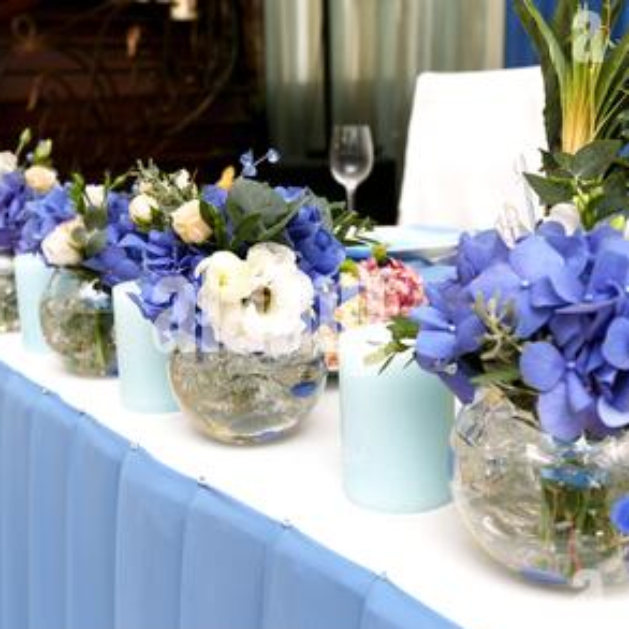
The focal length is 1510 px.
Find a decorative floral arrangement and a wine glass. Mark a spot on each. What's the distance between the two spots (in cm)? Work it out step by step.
Decorative floral arrangement: pixel (559, 329), depth ~ 103.5 cm
Wine glass: pixel (350, 157), depth ~ 267.8 cm
Offset in the image plane ~ 32.3 cm
Depth offset = 267.8 - 103.5 = 164.3 cm
Distance = sqrt(offset in the image plane**2 + depth offset**2) = sqrt(32.3**2 + 164.3**2) = 167.4 cm
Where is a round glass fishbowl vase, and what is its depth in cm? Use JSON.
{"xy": [574, 492], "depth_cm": 106.8}
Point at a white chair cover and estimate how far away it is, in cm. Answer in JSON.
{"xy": [471, 147], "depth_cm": 276.3}
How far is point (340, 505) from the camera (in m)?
1.223
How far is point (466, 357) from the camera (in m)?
1.079
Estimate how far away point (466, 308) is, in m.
1.060
